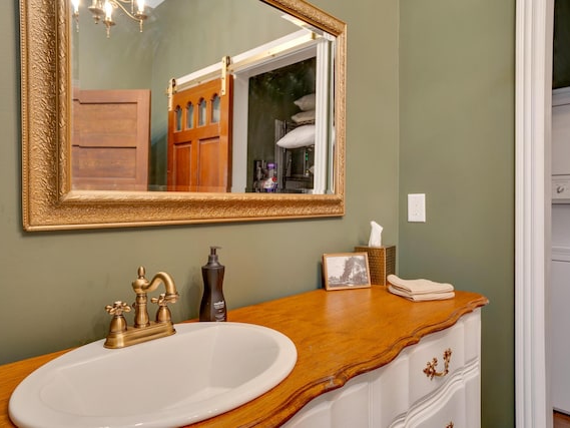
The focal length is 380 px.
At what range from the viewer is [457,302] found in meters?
1.21

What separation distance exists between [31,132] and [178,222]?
378 millimetres

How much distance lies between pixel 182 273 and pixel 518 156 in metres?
1.25

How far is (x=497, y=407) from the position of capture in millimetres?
1460

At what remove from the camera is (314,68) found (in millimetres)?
1416

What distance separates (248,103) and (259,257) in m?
0.50

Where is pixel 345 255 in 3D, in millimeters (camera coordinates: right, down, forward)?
(225, 153, 1419)

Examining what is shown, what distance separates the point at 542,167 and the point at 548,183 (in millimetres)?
69

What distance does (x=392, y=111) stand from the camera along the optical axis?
5.68ft

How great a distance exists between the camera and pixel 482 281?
1.51 metres

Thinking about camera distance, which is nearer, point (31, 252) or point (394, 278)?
point (31, 252)

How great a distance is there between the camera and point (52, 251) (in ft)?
2.74

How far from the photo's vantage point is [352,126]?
1537mm

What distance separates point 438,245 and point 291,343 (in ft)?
3.49

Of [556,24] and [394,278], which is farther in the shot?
[556,24]

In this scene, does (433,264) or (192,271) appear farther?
(433,264)

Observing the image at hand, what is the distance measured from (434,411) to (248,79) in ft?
3.65

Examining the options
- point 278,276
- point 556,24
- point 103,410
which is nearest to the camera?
point 103,410

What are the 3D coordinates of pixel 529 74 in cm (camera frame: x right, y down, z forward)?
(89, -51, 137)

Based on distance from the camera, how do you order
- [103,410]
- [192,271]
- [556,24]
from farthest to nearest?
[556,24] → [192,271] → [103,410]

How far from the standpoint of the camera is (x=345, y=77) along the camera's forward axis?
1.48 m

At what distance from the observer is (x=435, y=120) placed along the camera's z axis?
164 cm

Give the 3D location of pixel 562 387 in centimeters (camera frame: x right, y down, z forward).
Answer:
(166, 104, 224)
